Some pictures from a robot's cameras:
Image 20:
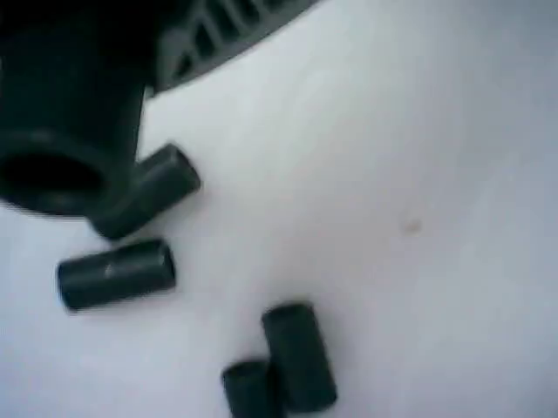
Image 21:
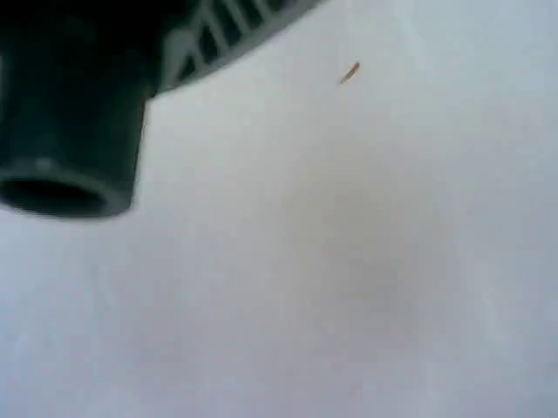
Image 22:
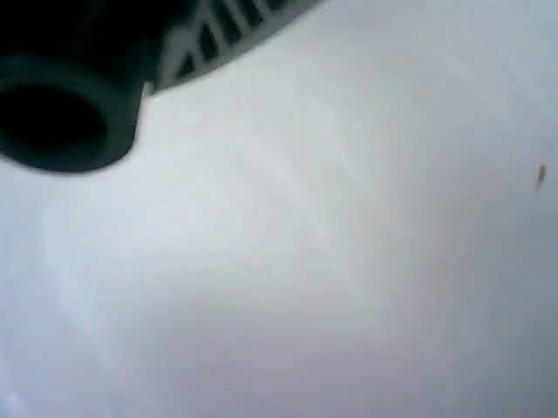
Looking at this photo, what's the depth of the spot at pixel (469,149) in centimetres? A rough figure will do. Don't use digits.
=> eighteen centimetres
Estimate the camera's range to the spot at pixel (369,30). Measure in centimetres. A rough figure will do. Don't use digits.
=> sixteen centimetres
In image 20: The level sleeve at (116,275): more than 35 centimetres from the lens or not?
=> no
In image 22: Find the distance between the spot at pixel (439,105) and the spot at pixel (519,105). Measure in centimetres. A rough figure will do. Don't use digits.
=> three centimetres
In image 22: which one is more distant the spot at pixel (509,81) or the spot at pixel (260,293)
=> the spot at pixel (260,293)
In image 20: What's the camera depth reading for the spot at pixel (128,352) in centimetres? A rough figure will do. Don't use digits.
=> twenty-six centimetres
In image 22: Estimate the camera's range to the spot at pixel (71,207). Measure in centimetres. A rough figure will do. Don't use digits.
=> twenty-one centimetres
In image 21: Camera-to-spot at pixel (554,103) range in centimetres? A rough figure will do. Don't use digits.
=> sixteen centimetres
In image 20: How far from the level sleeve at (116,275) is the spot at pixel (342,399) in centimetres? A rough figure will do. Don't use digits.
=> seventeen centimetres
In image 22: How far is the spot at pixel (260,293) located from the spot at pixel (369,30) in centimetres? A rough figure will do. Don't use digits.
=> fifteen centimetres
